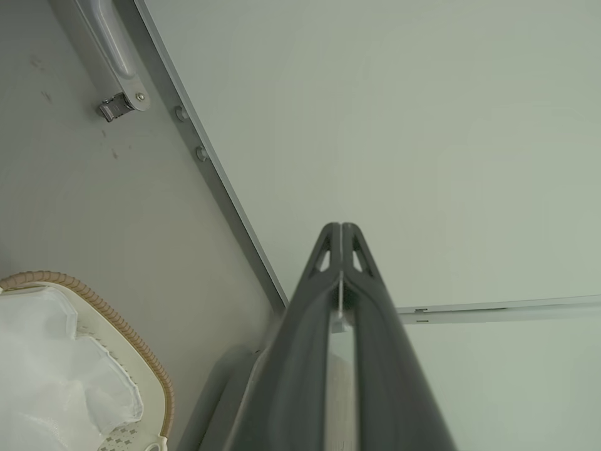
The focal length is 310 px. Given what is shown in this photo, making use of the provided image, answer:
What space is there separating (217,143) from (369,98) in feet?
1.13

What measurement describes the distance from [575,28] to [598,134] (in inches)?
7.38

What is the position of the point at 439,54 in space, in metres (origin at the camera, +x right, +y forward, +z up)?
(0.233, 0.474, 0.289)

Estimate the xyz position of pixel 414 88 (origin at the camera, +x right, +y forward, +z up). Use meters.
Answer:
(0.205, 0.517, 0.249)

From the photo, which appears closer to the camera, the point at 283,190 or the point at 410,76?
the point at 410,76

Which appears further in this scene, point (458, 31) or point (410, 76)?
point (410, 76)

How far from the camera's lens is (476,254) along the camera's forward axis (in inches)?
26.82

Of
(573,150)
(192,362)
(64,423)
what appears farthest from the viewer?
(192,362)

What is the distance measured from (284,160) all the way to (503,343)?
813 mm

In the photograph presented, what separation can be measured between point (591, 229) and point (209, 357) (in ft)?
2.87

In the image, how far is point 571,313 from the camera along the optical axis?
2.311ft

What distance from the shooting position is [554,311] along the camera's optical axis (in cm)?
71.6

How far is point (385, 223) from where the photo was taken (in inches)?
27.54

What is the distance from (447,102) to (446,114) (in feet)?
0.07

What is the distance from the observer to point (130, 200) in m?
0.58

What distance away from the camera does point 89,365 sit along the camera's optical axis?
0.41 meters

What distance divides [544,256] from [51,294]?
866 mm

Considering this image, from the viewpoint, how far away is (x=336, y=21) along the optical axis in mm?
493

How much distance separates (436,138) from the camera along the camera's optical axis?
55.6 cm

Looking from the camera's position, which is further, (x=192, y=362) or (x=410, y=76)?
(x=192, y=362)

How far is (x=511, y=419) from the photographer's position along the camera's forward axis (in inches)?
40.77

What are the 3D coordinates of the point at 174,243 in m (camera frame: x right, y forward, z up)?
(-0.263, 0.666, -0.036)

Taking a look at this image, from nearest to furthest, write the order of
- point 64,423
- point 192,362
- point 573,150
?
point 64,423
point 573,150
point 192,362
